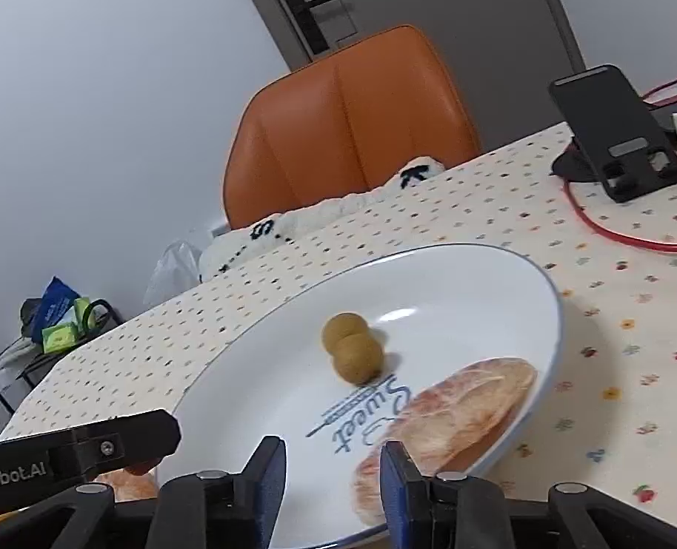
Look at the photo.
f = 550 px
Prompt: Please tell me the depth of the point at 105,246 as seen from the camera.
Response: 1.924 m.

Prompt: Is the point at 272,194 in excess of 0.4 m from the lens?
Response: Yes.

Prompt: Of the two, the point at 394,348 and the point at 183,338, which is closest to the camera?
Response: The point at 394,348.

